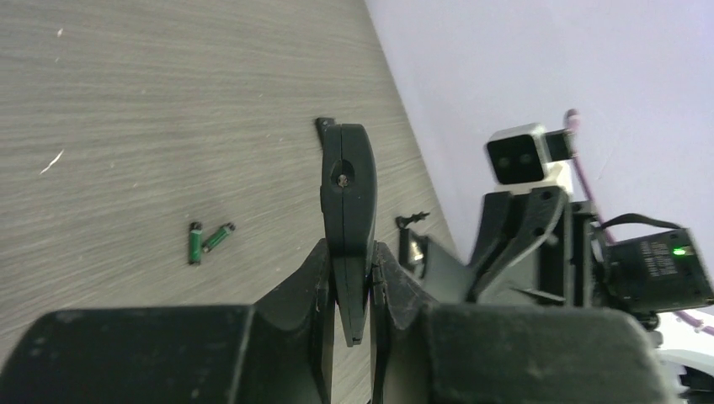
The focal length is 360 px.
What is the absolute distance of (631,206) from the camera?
0.674 metres

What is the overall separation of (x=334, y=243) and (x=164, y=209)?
30.7 centimetres

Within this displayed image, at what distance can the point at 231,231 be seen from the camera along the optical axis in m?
0.389

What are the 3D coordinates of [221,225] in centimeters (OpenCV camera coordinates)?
(-14.6, 2.4, 38.9)

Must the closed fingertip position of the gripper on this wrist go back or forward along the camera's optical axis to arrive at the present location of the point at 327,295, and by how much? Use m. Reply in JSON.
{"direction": "back", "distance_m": 0.055}

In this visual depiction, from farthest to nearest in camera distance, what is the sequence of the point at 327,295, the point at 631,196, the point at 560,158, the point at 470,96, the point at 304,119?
the point at 470,96, the point at 631,196, the point at 304,119, the point at 560,158, the point at 327,295

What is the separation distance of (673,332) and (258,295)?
0.418 meters

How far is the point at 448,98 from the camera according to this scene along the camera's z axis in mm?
799

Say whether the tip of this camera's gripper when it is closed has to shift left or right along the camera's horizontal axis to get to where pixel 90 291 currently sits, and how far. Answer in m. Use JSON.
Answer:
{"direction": "left", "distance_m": 0.207}

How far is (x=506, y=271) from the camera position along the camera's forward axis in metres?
0.207

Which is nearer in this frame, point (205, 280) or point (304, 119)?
point (205, 280)

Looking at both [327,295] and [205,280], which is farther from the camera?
[205,280]

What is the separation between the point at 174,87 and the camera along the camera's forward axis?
1.286ft

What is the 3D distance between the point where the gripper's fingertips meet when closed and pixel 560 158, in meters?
0.211

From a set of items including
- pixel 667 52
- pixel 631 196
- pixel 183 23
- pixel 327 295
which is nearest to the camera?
pixel 327 295

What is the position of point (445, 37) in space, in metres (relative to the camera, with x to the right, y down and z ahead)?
(0.190, -0.354, 0.774)

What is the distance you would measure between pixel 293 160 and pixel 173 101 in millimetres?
167

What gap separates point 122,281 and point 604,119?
0.780 metres

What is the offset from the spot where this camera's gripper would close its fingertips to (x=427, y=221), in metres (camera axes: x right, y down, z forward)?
(0.151, 0.021, 0.616)

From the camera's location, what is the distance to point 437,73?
80.0cm

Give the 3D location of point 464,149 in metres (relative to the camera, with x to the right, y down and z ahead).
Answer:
(0.238, -0.119, 0.806)

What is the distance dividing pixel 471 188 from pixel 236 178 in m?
0.561

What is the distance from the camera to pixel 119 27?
36.2 centimetres

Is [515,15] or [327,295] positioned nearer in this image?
[327,295]

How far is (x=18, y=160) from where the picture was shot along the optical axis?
27.3 centimetres

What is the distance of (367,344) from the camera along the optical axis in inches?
20.25

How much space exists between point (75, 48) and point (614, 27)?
0.782 m
